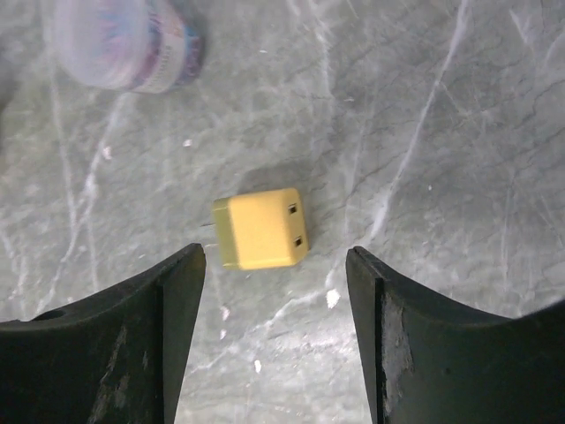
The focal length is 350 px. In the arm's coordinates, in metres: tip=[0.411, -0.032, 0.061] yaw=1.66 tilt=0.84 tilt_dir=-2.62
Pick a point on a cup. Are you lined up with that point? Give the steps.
Cup: pixel (124, 43)
Spot straight below the gripper: (323, 227)
Gap right in the picture ≈ -0.086 m
Gap up in the picture ≈ 0.095 m
Picture right, in the arm's axes = (cos(yaw), sin(yaw)) = (cos(1.66), sin(1.66)) = (-0.089, 0.996)
Picture up, in the arm's axes = (-sin(yaw), cos(yaw)) = (-0.996, -0.089)
Move = gap right * picture right + gap up * picture up = -0.086 * (-0.089, 0.996) + 0.095 * (-0.996, -0.089) = (-0.087, -0.094) m
New position = tip + move = (0.411, -0.032) + (-0.087, -0.094) = (0.324, -0.126) m
Distance to move = sqrt((-0.087)^2 + (-0.094)^2) = 0.128 m
Lined up (within 0.02 m)? 0.128 >= 0.02, so no
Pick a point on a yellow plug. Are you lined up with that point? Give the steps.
Yellow plug: pixel (261, 229)
Spot straight below the gripper: (323, 227)
Gap right in the picture ≈ -0.023 m
Gap up in the picture ≈ 0.002 m
Picture right, in the arm's axes = (cos(yaw), sin(yaw)) = (cos(1.66), sin(1.66)) = (-0.089, 0.996)
Picture up, in the arm's axes = (-sin(yaw), cos(yaw)) = (-0.996, -0.089)
Move = gap right * picture right + gap up * picture up = -0.023 * (-0.089, 0.996) + 0.002 * (-0.996, -0.089) = (0.000, -0.023) m
New position = tip + move = (0.411, -0.032) + (0.000, -0.023) = (0.411, -0.055) m
Distance to move = sqrt(0.000^2 + (-0.023)^2) = 0.023 m
Lined up (within 0.02 m)? 0.023 >= 0.02, so no
